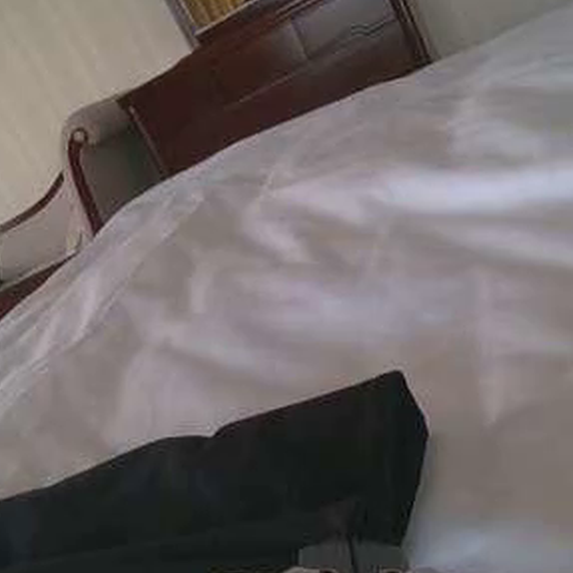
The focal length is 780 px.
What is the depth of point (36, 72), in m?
3.549
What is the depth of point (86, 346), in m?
0.701
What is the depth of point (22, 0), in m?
3.410
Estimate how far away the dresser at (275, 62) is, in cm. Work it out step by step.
Real span ≈ 115.0 cm
Edge pixels: (135, 123), (408, 6)
Apparent span = √((408 − 135)² + (123 − 6)²) = 297 px
Depth = focal length × real span / apparent span = 780 × 115.0 / 297 = 302.0 cm
